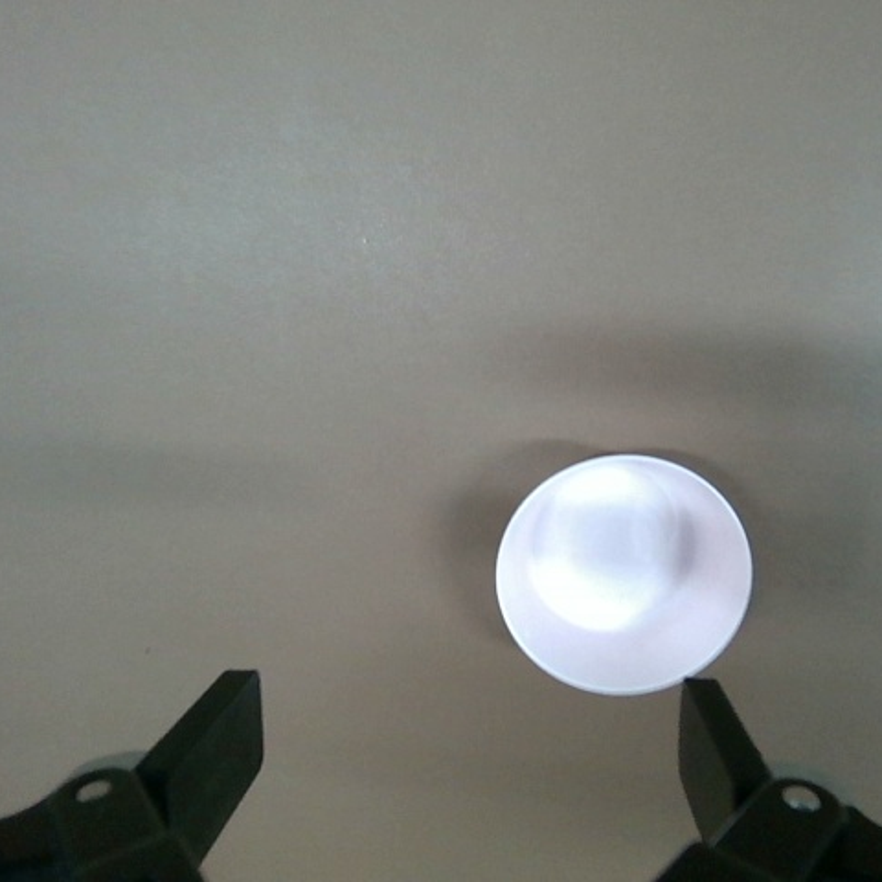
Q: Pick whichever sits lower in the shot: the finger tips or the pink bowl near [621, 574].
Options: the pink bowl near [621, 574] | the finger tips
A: the finger tips
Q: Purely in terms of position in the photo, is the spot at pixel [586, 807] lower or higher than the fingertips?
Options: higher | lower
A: lower
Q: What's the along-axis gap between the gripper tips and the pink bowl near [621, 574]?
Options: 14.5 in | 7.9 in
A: 7.9 in
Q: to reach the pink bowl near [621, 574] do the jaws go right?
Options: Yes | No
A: Yes
